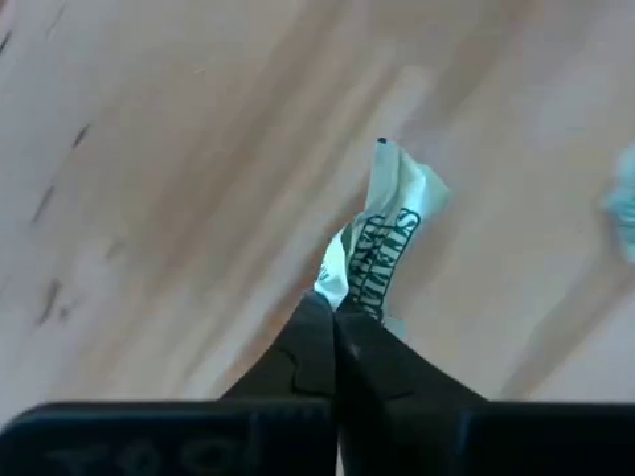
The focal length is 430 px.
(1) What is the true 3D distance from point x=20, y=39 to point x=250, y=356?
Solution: 0.09 meters or so.
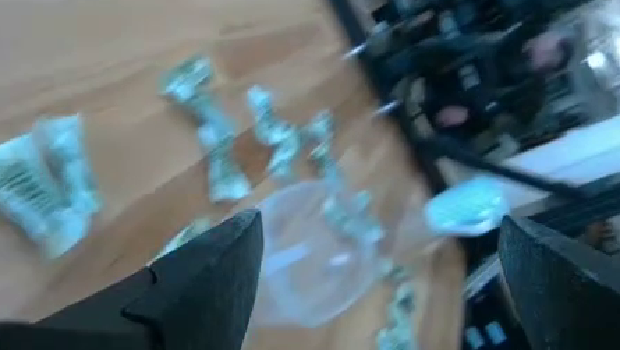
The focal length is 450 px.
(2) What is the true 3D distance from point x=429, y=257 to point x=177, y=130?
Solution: 0.44 meters or so.
